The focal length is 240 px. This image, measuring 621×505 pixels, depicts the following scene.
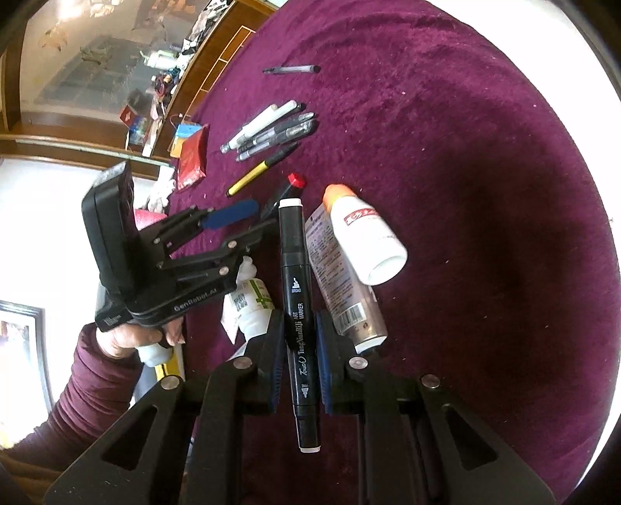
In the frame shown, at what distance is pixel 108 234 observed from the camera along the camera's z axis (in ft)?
0.373

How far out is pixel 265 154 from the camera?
250 millimetres

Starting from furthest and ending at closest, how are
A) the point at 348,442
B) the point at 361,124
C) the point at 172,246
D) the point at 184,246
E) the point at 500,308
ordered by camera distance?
the point at 184,246, the point at 172,246, the point at 361,124, the point at 348,442, the point at 500,308

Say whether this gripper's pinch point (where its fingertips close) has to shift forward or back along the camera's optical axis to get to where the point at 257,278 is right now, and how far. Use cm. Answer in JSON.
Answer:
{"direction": "forward", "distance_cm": 7.6}

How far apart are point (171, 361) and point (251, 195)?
0.333m

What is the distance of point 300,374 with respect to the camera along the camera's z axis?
109mm

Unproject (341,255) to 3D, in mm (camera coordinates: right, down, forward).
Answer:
(26, 0, 143)

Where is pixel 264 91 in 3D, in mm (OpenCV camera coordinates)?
(-49, -235, 283)

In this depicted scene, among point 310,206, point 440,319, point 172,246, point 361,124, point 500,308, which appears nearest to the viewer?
point 500,308

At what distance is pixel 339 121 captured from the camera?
6.64 inches

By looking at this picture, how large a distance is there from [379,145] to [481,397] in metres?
0.158

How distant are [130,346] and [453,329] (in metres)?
0.228

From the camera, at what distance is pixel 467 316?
0.089 metres

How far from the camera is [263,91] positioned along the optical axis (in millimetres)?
285

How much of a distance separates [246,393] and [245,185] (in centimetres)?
24.5

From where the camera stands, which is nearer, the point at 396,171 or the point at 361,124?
the point at 396,171

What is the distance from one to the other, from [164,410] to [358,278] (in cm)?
11.1

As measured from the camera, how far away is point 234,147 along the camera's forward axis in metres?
0.303

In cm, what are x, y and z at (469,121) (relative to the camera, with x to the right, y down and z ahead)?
(9.1, -7.1, 8.8)

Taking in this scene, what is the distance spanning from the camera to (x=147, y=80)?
0.914 meters

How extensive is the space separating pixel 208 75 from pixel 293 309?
1257 mm

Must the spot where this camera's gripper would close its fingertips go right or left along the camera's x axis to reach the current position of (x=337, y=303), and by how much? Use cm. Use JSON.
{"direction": "right", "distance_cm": 2.1}

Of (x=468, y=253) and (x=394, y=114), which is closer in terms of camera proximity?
(x=468, y=253)

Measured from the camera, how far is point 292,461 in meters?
0.162

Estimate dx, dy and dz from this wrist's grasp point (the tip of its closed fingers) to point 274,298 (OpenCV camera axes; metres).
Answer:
(-0.022, 0.000, 0.075)

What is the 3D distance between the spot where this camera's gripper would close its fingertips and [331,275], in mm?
35

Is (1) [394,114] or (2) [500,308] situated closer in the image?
(2) [500,308]
